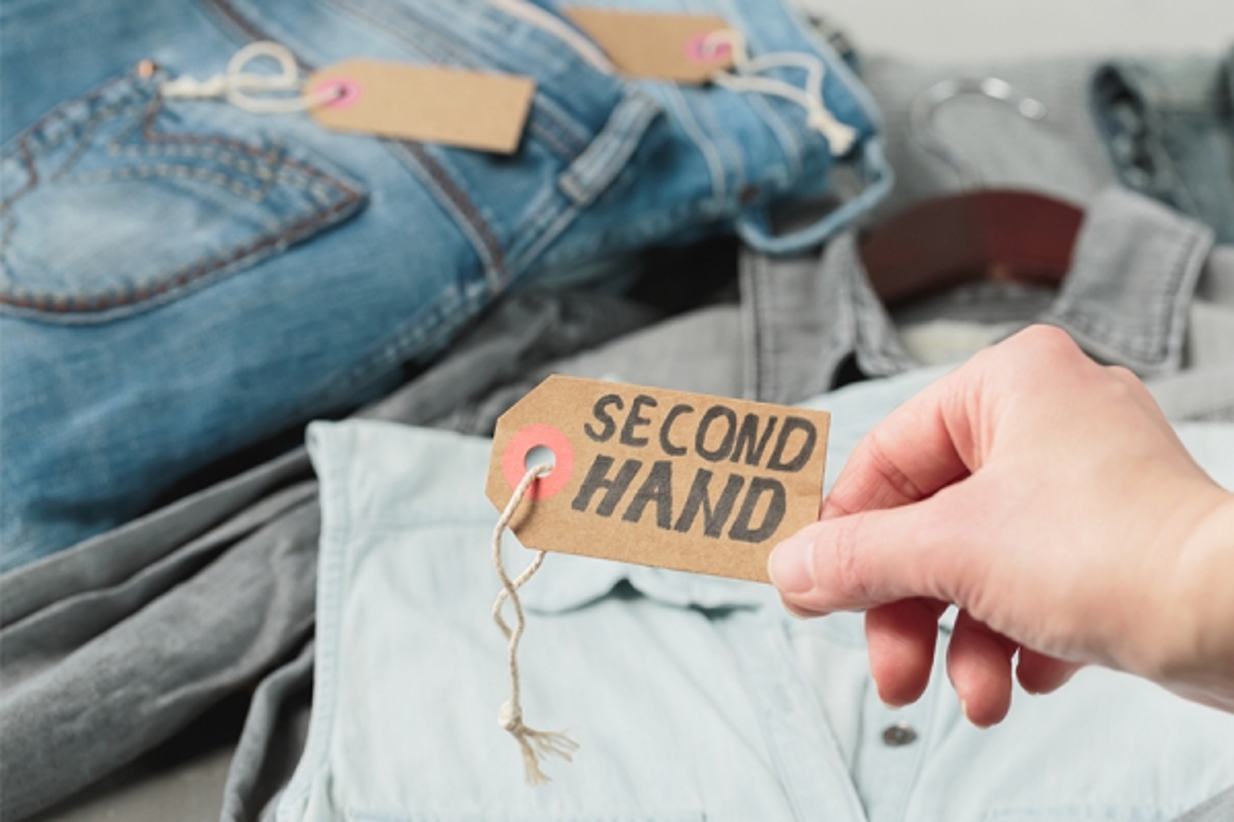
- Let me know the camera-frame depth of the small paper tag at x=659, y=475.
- 39.0cm
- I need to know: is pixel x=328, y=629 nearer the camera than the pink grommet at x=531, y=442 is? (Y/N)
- N
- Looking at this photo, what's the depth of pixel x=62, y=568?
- 50.7cm
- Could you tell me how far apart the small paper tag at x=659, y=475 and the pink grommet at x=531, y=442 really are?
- 3.7cm
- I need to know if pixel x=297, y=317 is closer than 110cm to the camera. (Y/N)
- Y
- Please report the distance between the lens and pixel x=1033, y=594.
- 34.5cm
